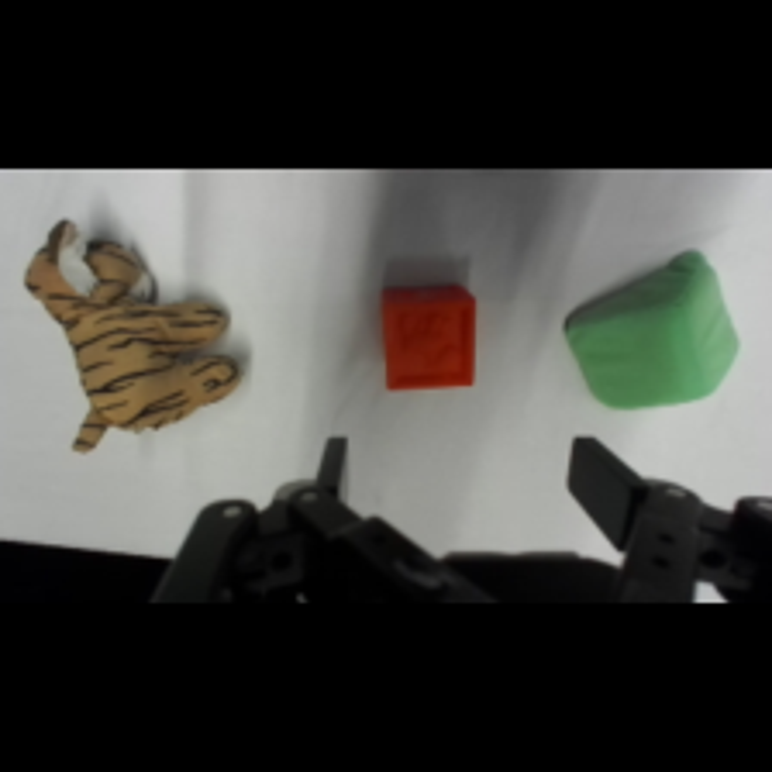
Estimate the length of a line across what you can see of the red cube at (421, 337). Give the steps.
Actual size ≈ 5.6 cm
Endpoints: (384, 337), (473, 337)
Size in the image = 473 - 384 = 89 px
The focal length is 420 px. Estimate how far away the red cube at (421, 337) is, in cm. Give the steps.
Depth = focal length * actual size / size in the image = 420 * 5.6 / 89 = 26.4 cm
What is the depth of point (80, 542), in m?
0.39
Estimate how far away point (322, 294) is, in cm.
30.2
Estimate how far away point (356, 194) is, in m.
0.28
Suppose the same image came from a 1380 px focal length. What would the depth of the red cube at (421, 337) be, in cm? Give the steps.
Depth = focal length * actual size / size in the image = 1380 * 5.6 / 89 = 86.8 cm
